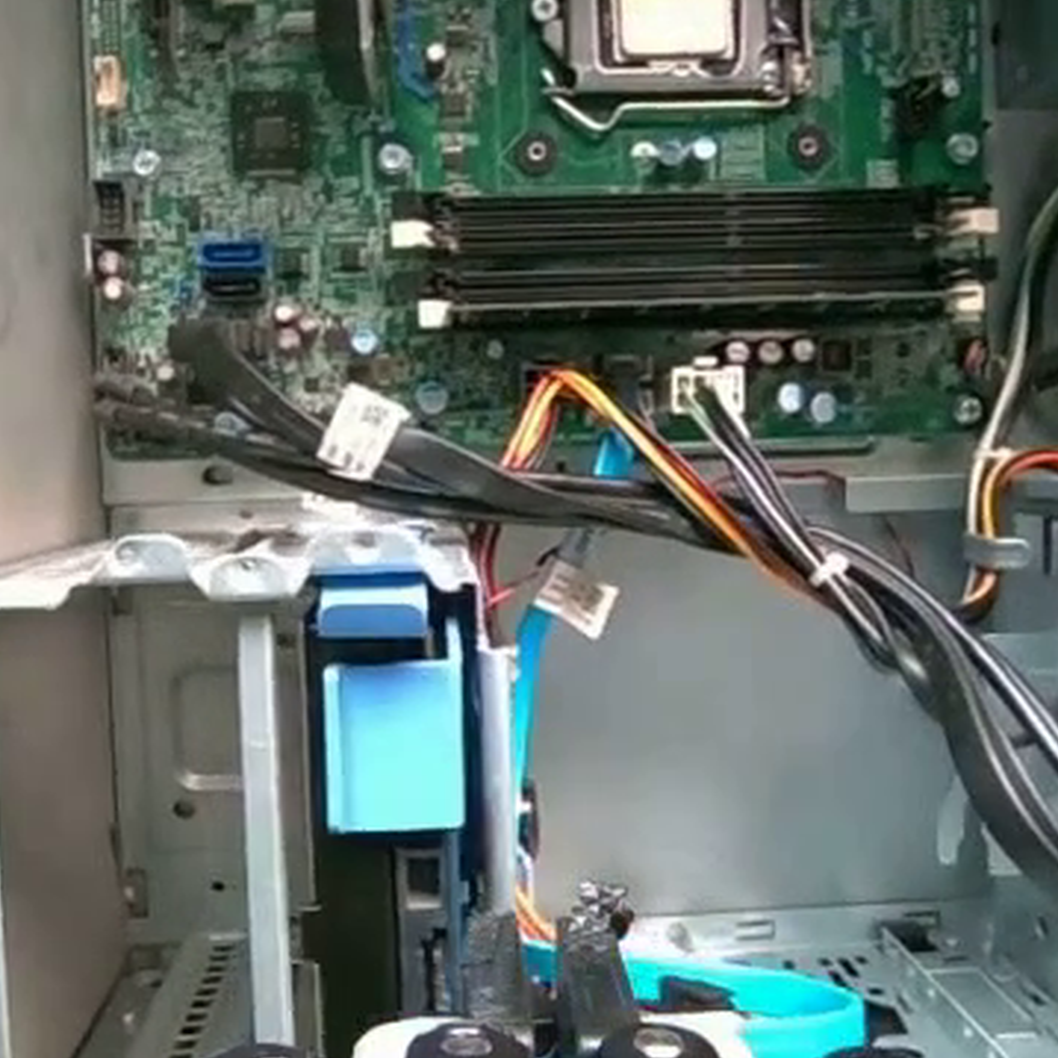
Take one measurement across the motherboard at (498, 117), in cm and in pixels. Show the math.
Real size: about 24.2 cm
Endpoints: (92, 117), (982, 117)
Size in the image = 982 - 92 = 890 px
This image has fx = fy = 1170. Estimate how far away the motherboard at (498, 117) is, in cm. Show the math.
Distance from the camera = focal length * real size / size in the image = 1170 * 24.2 / 890 = 31.8 cm
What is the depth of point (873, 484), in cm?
33.0
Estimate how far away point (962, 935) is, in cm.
34.0
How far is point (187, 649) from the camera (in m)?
0.331
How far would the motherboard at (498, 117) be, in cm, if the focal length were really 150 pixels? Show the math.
Distance from the camera = focal length * real size / size in the image = 150 * 24.2 / 890 = 4.1 cm
